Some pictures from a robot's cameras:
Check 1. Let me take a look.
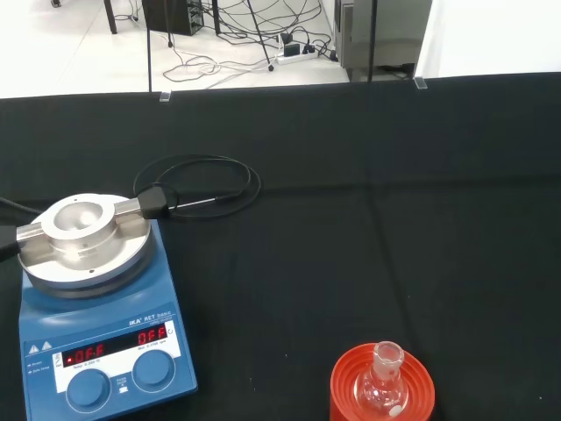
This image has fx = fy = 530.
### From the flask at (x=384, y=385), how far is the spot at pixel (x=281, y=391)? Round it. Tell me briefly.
Just about 12 cm.

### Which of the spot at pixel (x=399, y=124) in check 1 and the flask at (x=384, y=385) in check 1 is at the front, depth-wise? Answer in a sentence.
The flask at (x=384, y=385) in check 1 sits closer.

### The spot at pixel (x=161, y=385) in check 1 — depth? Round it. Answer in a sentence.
The depth is 52 cm.

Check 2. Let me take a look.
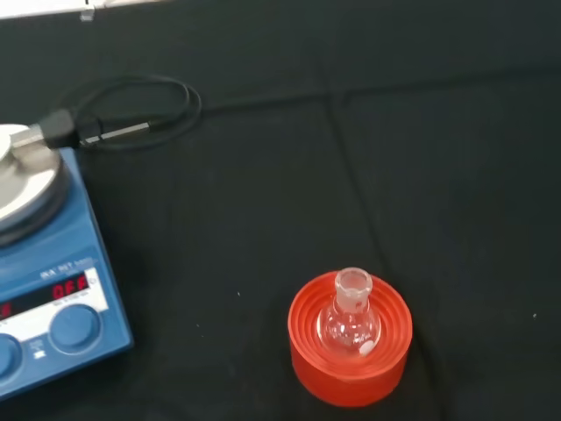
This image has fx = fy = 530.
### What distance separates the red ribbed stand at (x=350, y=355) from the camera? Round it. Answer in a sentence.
I'd say 41 cm.

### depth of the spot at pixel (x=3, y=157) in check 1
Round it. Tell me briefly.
Somewhere near 88 cm.

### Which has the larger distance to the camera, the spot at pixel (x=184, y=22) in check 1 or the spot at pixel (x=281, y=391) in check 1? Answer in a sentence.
The spot at pixel (x=184, y=22) in check 1, it's more distant.

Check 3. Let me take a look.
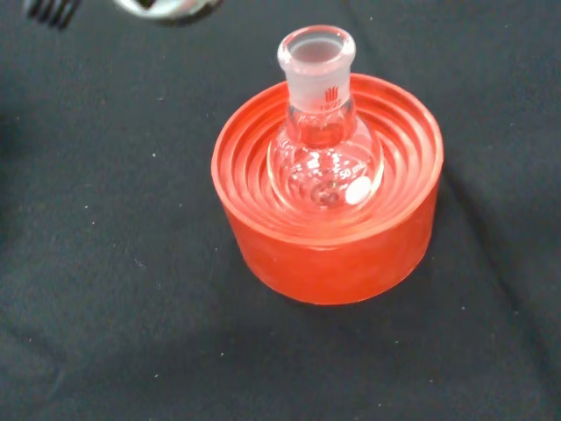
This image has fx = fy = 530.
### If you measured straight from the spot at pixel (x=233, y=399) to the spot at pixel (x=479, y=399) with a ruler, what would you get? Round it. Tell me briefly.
9 cm

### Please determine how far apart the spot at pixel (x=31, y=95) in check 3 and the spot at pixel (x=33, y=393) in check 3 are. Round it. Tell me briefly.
roughly 20 cm

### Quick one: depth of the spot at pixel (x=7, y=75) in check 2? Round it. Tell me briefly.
About 77 cm from the camera.

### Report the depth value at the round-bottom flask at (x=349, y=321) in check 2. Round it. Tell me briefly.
Looks like 40 cm.

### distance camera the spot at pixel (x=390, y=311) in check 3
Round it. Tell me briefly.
Depth: 23 cm.

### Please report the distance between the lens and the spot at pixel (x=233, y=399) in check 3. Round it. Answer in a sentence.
That's 21 cm.

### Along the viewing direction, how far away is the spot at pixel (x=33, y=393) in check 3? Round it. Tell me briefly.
Maybe 23 cm.

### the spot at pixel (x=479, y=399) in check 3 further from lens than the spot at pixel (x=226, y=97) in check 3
No

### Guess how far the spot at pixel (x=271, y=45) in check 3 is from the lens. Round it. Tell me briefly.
35 cm or so.

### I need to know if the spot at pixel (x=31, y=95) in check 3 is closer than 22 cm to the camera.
No

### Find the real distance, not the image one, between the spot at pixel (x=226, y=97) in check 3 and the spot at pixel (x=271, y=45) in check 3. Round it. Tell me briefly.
Looks like 5 cm.

